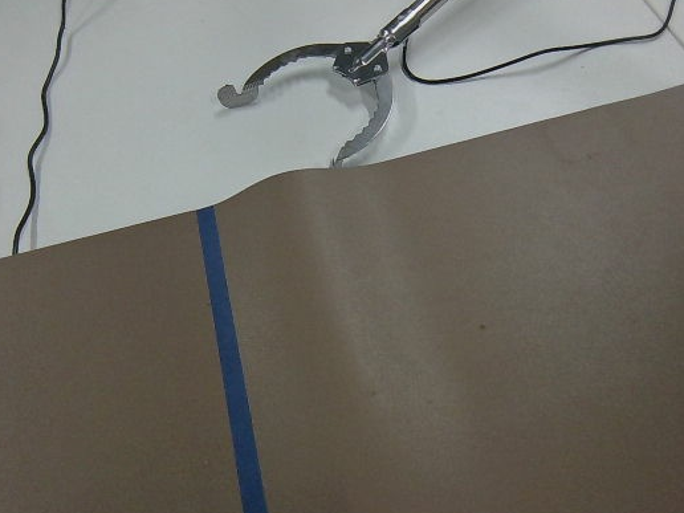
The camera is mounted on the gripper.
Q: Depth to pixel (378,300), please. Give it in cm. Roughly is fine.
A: approximately 31 cm
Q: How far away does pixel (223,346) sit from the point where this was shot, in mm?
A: approximately 302 mm
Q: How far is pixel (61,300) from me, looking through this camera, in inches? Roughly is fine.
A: approximately 13 in
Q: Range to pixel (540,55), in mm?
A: approximately 547 mm
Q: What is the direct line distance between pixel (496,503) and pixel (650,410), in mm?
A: approximately 80 mm
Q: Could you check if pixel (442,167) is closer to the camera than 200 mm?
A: nope
